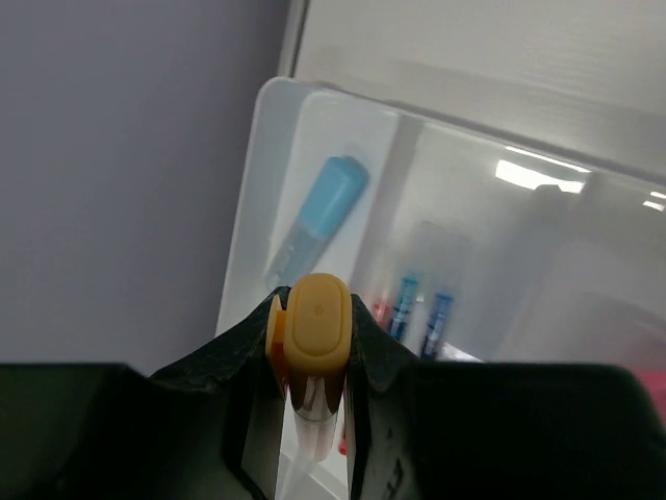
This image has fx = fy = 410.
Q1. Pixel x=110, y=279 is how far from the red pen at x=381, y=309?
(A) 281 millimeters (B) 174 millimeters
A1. (B) 174 millimeters

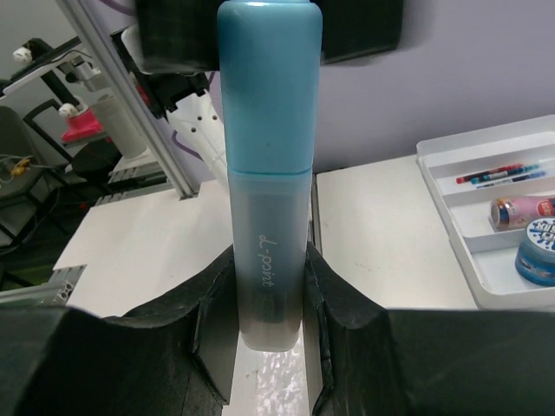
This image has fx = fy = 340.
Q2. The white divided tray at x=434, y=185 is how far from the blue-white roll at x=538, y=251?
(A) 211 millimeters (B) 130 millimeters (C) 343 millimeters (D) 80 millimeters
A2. (A) 211 millimeters

